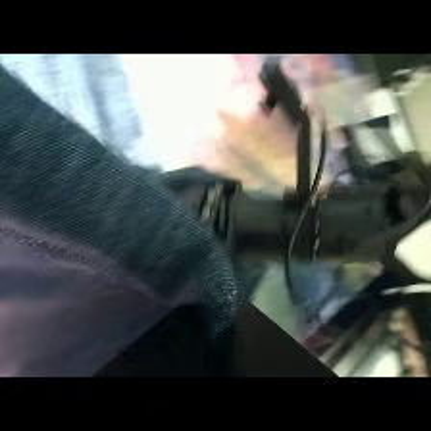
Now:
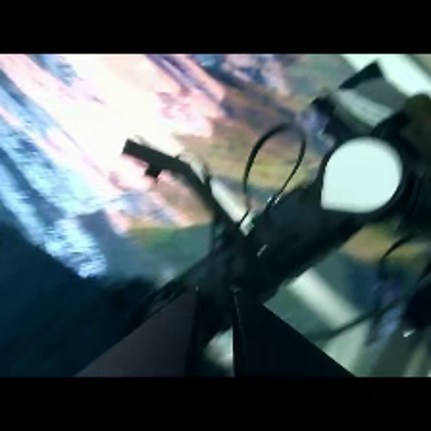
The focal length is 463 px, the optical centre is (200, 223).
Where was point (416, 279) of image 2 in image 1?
[355, 288]
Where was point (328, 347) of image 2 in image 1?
[284, 308]
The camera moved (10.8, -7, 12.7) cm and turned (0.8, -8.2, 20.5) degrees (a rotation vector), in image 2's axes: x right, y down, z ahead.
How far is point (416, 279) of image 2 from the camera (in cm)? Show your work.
In image 1: (355, 288)
Lens distortion: small
Corrected for the turn = (355, 288) rotated by (-0.8, 8.2, -20.5) degrees = (447, 224)
Disparity in y = 224 - 279 = -55 px
Pixels from centre = 224 - 223 = 1 px
Depth = (focal length * move down - pixels from centre * move ahead) / disparity = (463 * (-7) - 1 * 12.7) / (-55) = (-3241 - 12.7) / (-55) = -3253.7 / (-55) = 59.2 cm
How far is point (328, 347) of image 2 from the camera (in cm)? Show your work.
In image 1: (284, 308)
Lens distortion: small
Corrected for the turn = (284, 308) rotated by (-0.8, 8.2, -20.5) degrees = (381, 270)
Disparity in y = 270 - 347 = -77 px
Pixels from centre = 270 - 223 = 47 px
Depth = (focal length * move down - pixels from centre * move ahead) / disparity = (463 * (-7) - 47 * 12.7) / (-77) = (-3241 - 596.9) / (-77) = -3837.9 / (-77) = 49.8 cm
